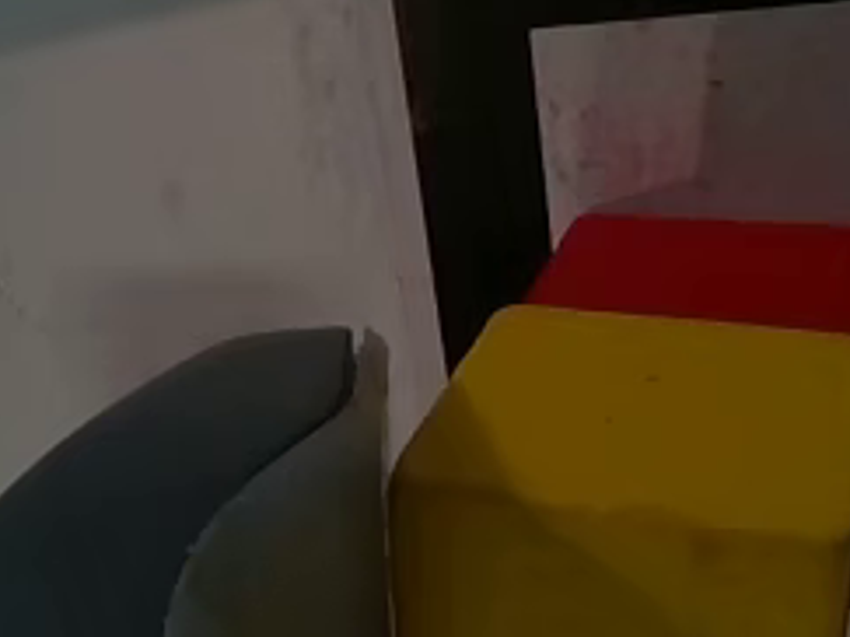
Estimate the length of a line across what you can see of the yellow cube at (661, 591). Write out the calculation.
True size ≈ 3.8 cm
Edge pixels: (391, 564), (847, 610)
Apparent size = √((847 - 391)² + (610 - 564)²) = 458 px
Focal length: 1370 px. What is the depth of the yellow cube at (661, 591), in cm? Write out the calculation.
Depth = focal length · true size / apparent size = 1370 · 3.8 / 458 = 11.4 cm
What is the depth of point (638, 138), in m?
0.179
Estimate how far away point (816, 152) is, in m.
0.172
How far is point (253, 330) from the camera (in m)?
0.213
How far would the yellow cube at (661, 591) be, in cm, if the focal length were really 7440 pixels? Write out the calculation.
Depth = focal length · true size / apparent size = 7440 · 3.8 / 458 = 61.7 cm
